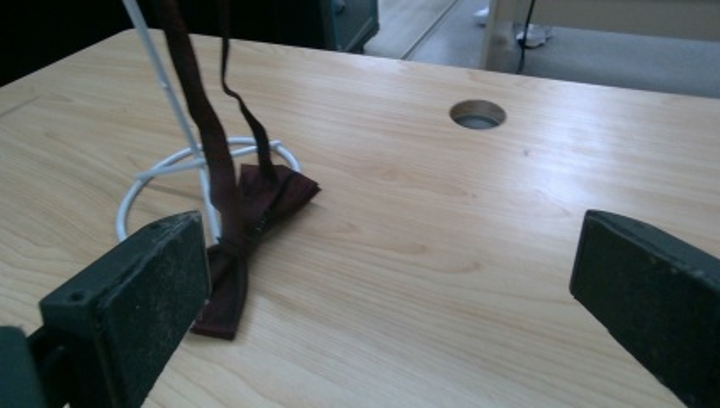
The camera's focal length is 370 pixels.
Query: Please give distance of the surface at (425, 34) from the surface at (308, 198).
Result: 2.10 m.
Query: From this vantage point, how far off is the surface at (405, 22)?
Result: 2.24 m.
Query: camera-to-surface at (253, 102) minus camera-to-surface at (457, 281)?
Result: 0.17 m.
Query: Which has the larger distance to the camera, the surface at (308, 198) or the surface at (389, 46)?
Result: The surface at (389, 46).
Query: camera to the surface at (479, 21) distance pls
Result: 2.15 m.
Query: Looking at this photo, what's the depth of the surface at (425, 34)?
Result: 2.08 m.
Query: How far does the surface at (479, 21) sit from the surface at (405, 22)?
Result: 0.44 m.
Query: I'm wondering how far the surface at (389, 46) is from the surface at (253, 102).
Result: 1.82 m.
